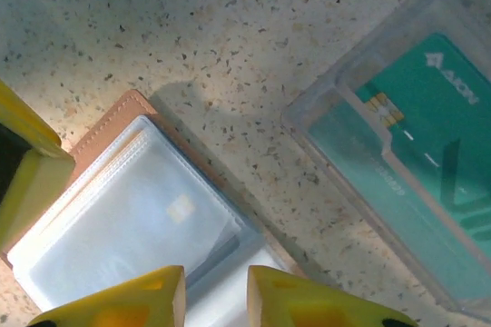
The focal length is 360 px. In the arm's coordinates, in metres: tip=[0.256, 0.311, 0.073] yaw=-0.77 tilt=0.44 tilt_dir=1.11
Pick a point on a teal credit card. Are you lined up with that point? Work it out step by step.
Teal credit card: at (436, 139)
Going straight down, the gripper lands at: (232, 234)
Error right in the image ~ 0.066 m
Error up in the image ~ 0.037 m
Image right, in the arm's axes = (cos(yaw), sin(yaw)) = (cos(-0.77), sin(-0.77)) = (0.718, -0.696)
Image up, in the arm's axes = (-sin(yaw), cos(yaw)) = (0.696, 0.718)
Move = error right * image right + error up * image up = 0.066 * (0.718, -0.696) + 0.037 * (0.696, 0.718) = (0.073, -0.019) m
Target = tip + move = (0.256, 0.311) + (0.073, -0.019) = (0.329, 0.292) m
Length of the move = sqrt(0.073**2 + (-0.019)**2) = 0.075 m
Lined up (within 0.02 m)? 0.075 >= 0.02, so no
